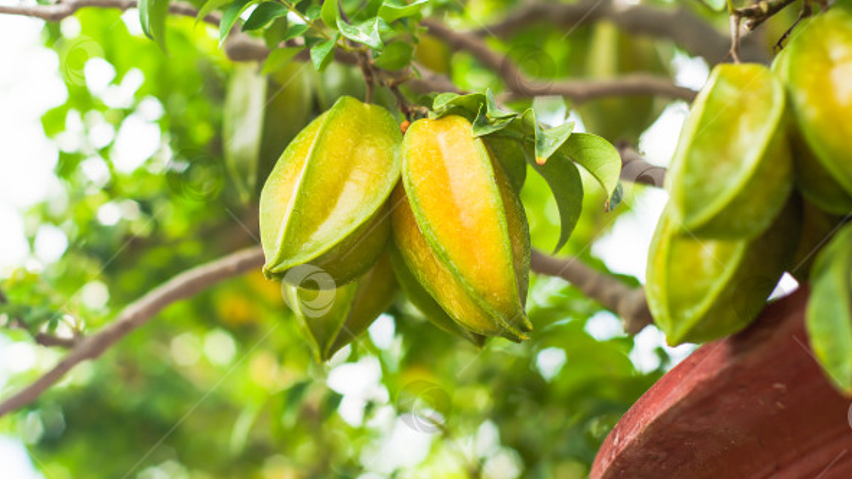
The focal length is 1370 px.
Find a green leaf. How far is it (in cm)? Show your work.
Position in the image: (836, 309)
Endpoints: (835, 385), (838, 233)
Size in the image = √((838 − 835)² + (385 − 233)²) = 152 px
Real size ≈ 5.4 cm
Distance = focal length × real size / size in the image = 1370 × 5.4 / 152 = 48.7 cm
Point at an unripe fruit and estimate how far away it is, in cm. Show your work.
Position in the image: (463, 228)
Endpoints: (426, 121), (503, 335)
Size in the image = √((503 − 426)² + (335 − 121)²) = 227 px
Real size ≈ 10.0 cm
Distance = focal length × real size / size in the image = 1370 × 10.0 / 227 = 60.4 cm
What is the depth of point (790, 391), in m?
0.543
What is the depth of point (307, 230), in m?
0.621
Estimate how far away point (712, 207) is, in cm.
52.2
